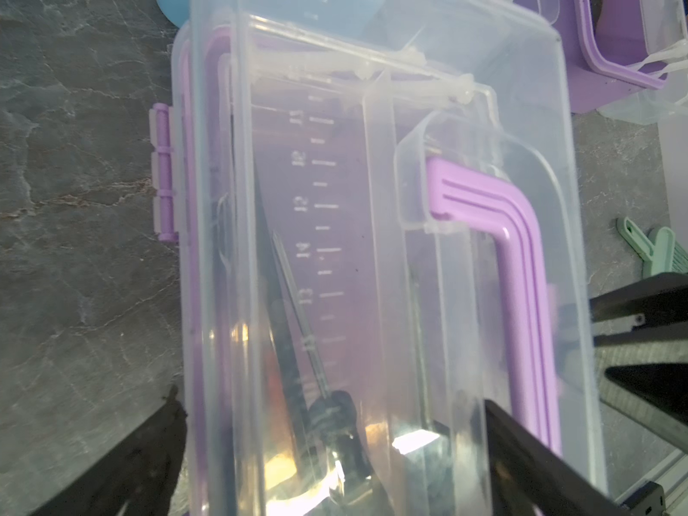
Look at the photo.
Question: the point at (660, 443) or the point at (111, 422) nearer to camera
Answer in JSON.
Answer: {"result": "point at (111, 422)"}

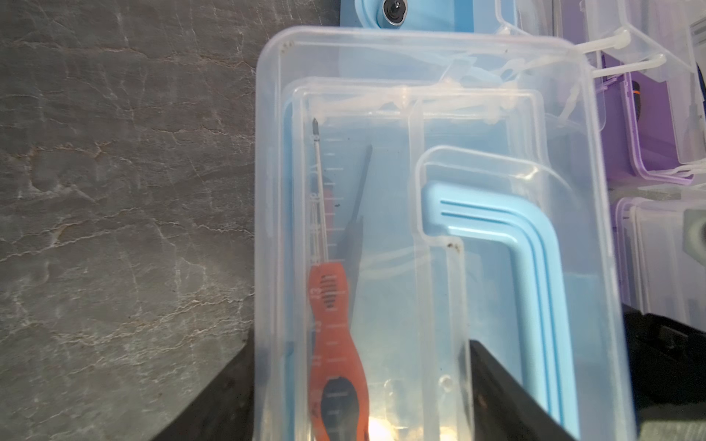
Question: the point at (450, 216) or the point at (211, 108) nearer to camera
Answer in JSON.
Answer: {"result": "point at (450, 216)"}

